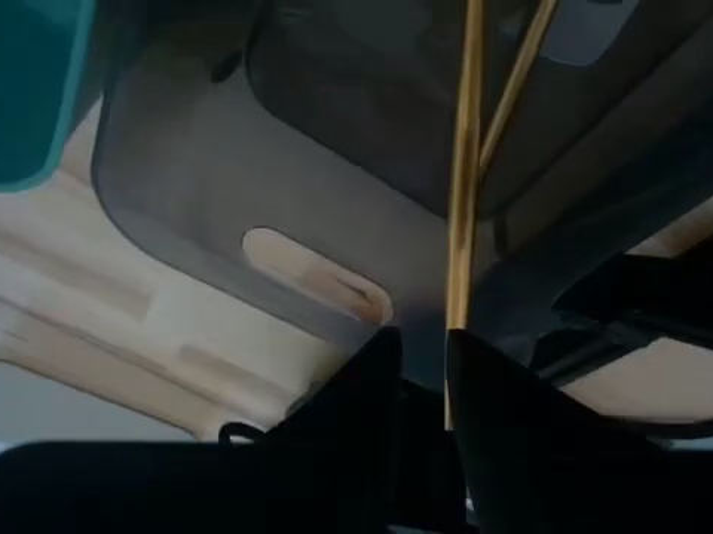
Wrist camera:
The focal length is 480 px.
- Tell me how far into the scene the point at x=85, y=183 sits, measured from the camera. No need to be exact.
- 24 centimeters
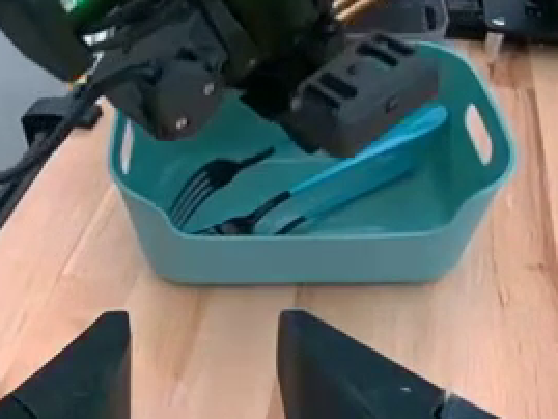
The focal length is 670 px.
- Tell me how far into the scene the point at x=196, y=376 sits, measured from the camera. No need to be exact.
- 34 centimeters
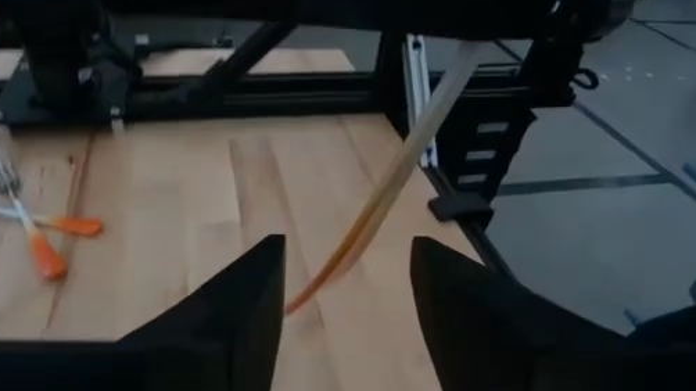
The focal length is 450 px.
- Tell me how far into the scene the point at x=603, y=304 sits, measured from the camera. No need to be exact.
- 151 centimeters
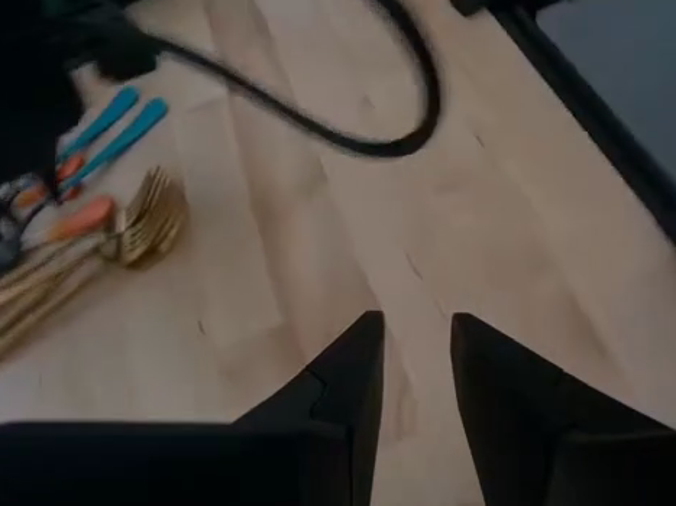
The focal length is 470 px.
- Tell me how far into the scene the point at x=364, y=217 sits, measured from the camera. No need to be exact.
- 27 centimeters
